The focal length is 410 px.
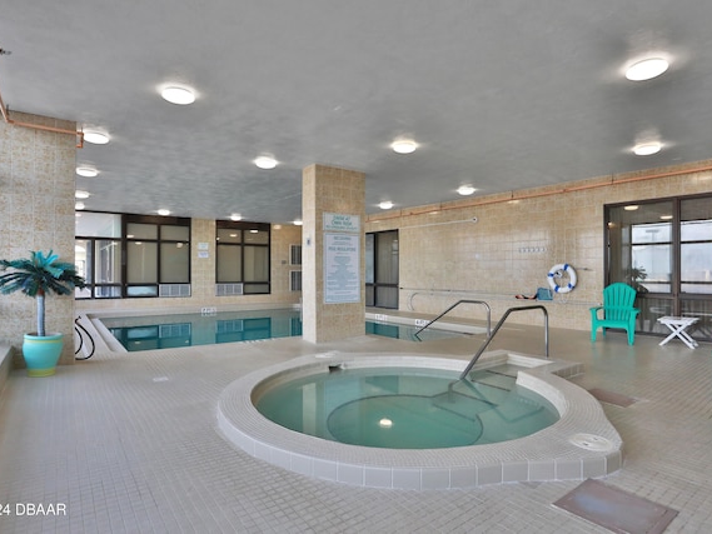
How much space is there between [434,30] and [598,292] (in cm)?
591

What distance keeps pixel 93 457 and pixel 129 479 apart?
1.36ft

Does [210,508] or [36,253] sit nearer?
[210,508]

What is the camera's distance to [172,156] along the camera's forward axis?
19.4 ft

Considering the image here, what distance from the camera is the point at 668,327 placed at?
5830mm

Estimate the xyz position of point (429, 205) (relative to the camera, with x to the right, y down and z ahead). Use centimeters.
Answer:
(182, -150, 1012)

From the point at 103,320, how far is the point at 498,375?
9.74 metres

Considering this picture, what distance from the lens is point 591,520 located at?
1742mm

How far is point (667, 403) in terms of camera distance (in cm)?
328

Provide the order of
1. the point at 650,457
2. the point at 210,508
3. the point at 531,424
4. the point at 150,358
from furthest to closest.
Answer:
the point at 150,358
the point at 531,424
the point at 650,457
the point at 210,508

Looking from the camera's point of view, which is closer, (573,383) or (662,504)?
(662,504)

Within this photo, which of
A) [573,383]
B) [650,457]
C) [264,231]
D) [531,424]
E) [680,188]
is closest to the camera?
[650,457]

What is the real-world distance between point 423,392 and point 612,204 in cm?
499

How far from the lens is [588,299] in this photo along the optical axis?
23.2 feet

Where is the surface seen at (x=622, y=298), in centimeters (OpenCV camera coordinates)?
(420, 49, 642)

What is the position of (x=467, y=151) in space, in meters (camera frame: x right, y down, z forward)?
(1.48, -1.53, 5.45)

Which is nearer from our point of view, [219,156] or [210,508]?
[210,508]

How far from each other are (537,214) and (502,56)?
5.40 metres

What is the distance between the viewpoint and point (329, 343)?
5917 millimetres

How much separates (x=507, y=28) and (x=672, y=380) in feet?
11.7

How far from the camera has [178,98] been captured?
12.1 ft

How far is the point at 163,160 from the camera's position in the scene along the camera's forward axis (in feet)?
20.1

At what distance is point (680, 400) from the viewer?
3.33m
